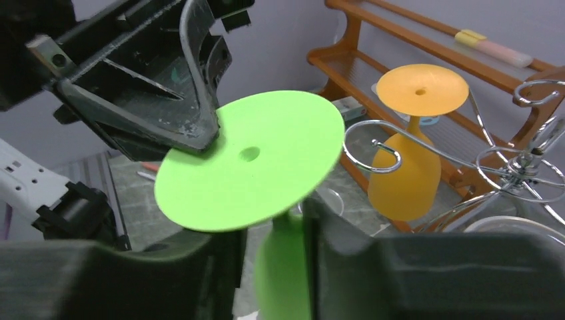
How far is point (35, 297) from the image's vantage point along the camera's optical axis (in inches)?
1.18

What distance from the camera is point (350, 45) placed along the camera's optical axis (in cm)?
76.8

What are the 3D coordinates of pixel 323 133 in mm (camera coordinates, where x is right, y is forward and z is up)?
(12, 97, 9)

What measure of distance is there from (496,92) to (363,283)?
618 mm

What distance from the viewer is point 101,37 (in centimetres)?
15.3

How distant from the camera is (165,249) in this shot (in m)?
0.07

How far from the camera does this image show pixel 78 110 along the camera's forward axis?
14.3 cm

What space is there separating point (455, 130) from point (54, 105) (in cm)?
79.4

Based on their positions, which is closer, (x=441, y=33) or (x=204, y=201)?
(x=204, y=201)

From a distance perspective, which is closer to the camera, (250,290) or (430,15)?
(250,290)

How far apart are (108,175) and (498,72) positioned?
2.470 ft

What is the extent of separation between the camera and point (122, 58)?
148 mm

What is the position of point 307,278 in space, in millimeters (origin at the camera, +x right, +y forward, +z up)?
(8, 117, -48)

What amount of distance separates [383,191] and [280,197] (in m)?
0.27

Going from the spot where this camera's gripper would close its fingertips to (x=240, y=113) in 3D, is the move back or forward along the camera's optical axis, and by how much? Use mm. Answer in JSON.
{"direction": "back", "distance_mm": 25}

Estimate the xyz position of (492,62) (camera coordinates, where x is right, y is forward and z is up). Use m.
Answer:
(0.297, 0.415, 0.140)

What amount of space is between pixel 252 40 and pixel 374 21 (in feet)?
1.10

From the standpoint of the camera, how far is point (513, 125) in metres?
0.47

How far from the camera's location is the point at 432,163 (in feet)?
1.01

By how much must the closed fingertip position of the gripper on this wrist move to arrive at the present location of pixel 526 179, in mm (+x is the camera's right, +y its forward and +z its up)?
(172, 50, 4)

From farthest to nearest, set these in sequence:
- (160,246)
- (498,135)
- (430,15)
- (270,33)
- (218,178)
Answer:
(270,33)
(430,15)
(498,135)
(218,178)
(160,246)

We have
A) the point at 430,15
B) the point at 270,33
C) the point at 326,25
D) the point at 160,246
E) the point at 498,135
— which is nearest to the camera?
the point at 160,246

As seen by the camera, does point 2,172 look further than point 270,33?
No

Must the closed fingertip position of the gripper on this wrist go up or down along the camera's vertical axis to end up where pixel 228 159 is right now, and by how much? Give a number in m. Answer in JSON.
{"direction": "up", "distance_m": 0.018}

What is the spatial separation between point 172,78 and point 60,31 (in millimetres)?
104

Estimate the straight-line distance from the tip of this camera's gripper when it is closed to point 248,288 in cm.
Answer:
37.1

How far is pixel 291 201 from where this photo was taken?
0.269 feet
